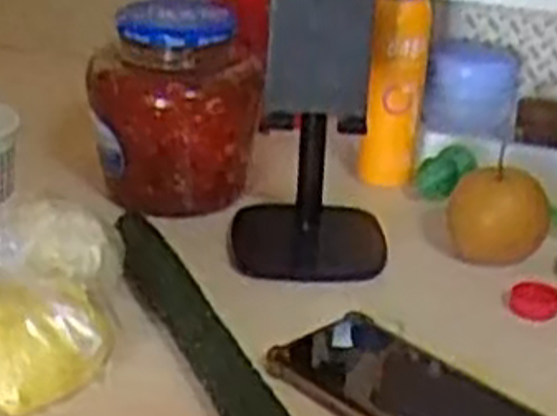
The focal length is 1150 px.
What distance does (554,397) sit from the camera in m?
0.64

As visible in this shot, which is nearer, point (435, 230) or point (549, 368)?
point (549, 368)

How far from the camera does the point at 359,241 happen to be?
0.80 m

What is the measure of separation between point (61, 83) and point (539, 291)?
61.7 cm

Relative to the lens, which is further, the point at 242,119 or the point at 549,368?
the point at 242,119

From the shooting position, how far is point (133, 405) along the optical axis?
62.8 centimetres

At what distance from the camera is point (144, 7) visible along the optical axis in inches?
33.05

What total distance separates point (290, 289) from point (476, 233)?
13.2 cm

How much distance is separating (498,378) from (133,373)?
0.21 m

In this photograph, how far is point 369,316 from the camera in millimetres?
709

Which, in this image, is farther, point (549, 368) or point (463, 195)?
point (463, 195)

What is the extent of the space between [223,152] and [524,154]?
25.2 centimetres

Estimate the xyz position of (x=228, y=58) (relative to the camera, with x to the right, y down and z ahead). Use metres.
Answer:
(-0.034, -0.103, 0.811)

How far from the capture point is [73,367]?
0.62m

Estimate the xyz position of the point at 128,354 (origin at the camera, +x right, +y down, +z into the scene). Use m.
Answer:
(-0.087, 0.085, 0.665)

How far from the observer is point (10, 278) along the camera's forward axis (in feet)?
2.08

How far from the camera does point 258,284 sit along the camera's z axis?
2.445ft

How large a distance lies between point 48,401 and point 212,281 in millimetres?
159

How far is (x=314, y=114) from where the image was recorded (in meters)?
0.75

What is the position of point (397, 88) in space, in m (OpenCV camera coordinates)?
(0.089, -0.089, 0.867)

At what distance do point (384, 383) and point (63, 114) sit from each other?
0.43 meters
